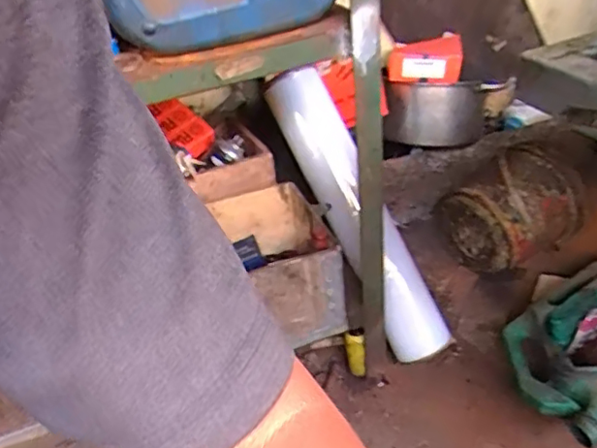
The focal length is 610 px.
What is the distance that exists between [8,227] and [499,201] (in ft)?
3.134

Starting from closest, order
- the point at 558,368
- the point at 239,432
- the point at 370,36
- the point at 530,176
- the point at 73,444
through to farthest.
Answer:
the point at 239,432 < the point at 370,36 < the point at 558,368 < the point at 73,444 < the point at 530,176

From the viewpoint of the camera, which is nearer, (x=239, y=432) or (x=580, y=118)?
(x=239, y=432)

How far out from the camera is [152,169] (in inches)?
9.22

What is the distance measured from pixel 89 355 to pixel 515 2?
52.25 inches

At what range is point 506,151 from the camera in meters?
1.172

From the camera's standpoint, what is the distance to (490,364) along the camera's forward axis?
3.241 feet

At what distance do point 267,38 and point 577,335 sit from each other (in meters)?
0.681

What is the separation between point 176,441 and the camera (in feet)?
0.715

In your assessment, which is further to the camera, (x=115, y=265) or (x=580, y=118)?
(x=580, y=118)

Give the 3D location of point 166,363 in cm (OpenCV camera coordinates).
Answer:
(-4.6, 4.8, 21.1)

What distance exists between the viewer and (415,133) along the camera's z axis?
114.9 centimetres

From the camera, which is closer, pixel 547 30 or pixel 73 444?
pixel 73 444

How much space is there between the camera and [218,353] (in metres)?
0.219

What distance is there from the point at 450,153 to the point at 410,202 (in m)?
0.123

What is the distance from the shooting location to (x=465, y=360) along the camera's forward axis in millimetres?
1009

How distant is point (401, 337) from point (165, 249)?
2.709ft

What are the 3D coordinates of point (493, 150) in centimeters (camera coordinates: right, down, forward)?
(38.5, -14.4, 120.0)

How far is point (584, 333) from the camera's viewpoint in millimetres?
966

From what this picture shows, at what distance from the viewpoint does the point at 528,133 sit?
127.3 cm

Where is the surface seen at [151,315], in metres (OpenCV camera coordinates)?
(-0.051, 0.032, 0.211)

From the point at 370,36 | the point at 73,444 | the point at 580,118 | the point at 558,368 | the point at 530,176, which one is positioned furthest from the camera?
the point at 530,176

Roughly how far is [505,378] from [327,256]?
380 mm
